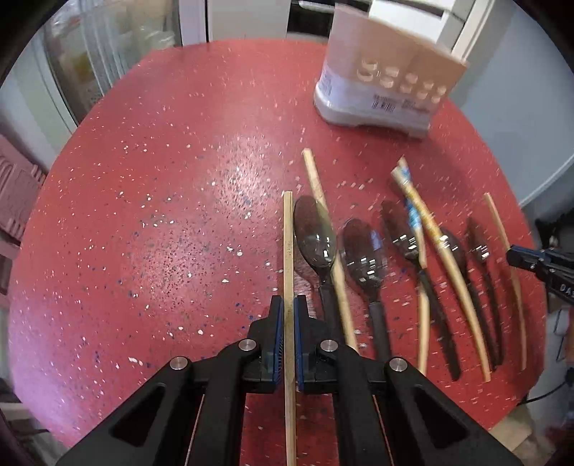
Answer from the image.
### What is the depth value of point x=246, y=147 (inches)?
7.3 inches

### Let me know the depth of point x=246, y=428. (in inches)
4.0 inches

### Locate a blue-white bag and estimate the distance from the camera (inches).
I can't tell, because I don't see any blue-white bag.

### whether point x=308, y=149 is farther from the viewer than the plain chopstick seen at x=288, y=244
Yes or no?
yes

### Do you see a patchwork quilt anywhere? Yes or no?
no

